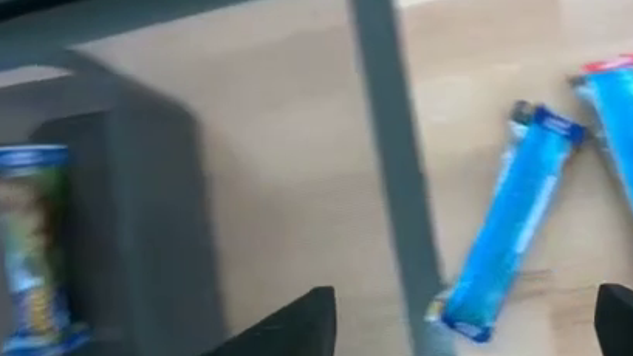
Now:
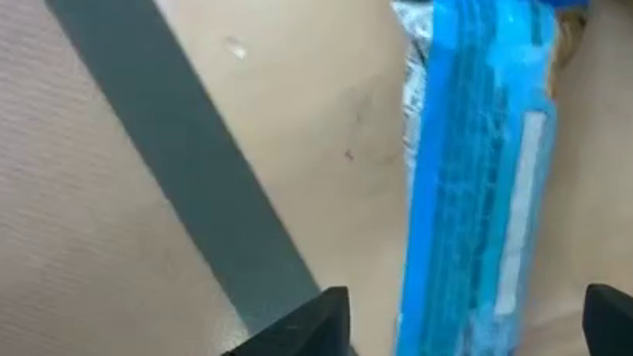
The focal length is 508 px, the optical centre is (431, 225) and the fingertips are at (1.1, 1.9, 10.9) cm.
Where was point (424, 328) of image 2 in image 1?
[487, 246]
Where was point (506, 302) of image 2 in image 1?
[521, 248]
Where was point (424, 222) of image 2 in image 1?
[500, 202]
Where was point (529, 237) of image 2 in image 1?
[537, 224]
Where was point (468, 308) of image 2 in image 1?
[505, 244]
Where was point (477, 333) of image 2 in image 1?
[506, 256]
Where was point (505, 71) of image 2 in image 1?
[545, 158]
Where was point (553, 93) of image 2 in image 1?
[561, 171]
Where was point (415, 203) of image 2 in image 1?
[499, 194]
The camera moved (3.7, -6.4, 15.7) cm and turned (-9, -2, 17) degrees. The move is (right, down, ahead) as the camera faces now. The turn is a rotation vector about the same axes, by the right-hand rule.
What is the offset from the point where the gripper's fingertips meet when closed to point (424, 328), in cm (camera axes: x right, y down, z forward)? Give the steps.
Same point in image 1: (487, 246)
Lens distortion: small
Without the rotation = (487, 246) rotated by (9, 2, -17) degrees = (497, 147)
Parallax in y = 147 - 328 = -181 px
Pixels from centre = 147 - 225 = -78 px
Depth = (focal length * move down - pixels from centre * move ahead) / parallax = (508 * (-6.4) - (-78) * 15.7) / (-181) = (-3251.2 - (-1224.6)) / (-181) = -2026.6 / (-181) = 11.2 cm
Right of the camera = (x - centre x) * depth / focal length = (424 - 431) * 11.2 / 508 = -0.2 cm
Down from the camera = (y - centre y) * depth / focal length = (328 - 225) * 11.2 / 508 = 2.3 cm
From the fingertips = (right, down, depth) - fingertips = (-0.2, 2.3, 11.2) - (1.1, 1.9, 10.9) = (-1.3, 0.4, 0.3) cm
Between the fingers? yes
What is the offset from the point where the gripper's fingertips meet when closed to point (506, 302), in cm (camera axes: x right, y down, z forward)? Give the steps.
Same point in image 1: (521, 248)
Lens distortion: small
Without the rotation = (521, 248) rotated by (9, 2, -17) degrees = (531, 138)
Parallax in y = 138 - 302 = -164 px
Pixels from centre = 138 - 225 = -87 px
Depth = (focal length * move down - pixels from centre * move ahead) / parallax = (508 * (-6.4) - (-87) * 15.7) / (-164) = (-3251.2 - (-1365.9)) / (-164) = -1885.3 / (-164) = 11.5 cm
Right of the camera = (x - centre x) * depth / focal length = (506 - 431) * 11.5 / 508 = 1.7 cm
Down from the camera = (y - centre y) * depth / focal length = (302 - 225) * 11.5 / 508 = 1.7 cm
From the fingertips = (right, down, depth) - fingertips = (1.7, 1.7, 11.5) - (1.1, 1.9, 10.9) = (0.6, -0.2, 0.6) cm
Between the fingers? maybe
